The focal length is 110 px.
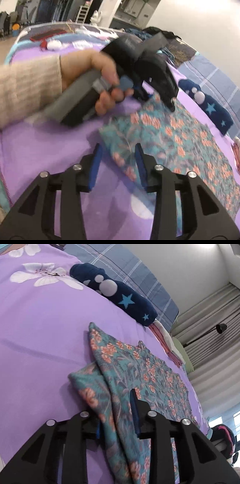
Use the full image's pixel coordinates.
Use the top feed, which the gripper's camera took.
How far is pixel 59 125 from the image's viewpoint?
5.18 inches

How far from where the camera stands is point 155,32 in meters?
1.086

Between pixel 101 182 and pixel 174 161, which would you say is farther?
pixel 174 161

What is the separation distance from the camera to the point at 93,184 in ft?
0.238

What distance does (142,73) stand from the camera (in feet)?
0.463

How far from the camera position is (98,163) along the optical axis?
3.82 inches

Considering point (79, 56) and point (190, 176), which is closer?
point (190, 176)

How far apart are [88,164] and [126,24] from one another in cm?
357.3

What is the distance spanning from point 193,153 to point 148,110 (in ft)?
0.399

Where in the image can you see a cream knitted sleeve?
(10, 88)

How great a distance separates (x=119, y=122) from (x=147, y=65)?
0.085m

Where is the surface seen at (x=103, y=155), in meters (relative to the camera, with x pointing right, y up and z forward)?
(-0.019, -0.043, 0.128)

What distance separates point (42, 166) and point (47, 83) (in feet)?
0.317

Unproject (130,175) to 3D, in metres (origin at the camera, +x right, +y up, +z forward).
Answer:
(0.012, -0.063, 0.118)

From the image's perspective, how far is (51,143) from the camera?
0.113 m

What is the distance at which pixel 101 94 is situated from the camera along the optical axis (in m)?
0.132

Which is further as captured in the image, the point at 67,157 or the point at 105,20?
the point at 105,20

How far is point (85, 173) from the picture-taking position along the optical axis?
0.074m
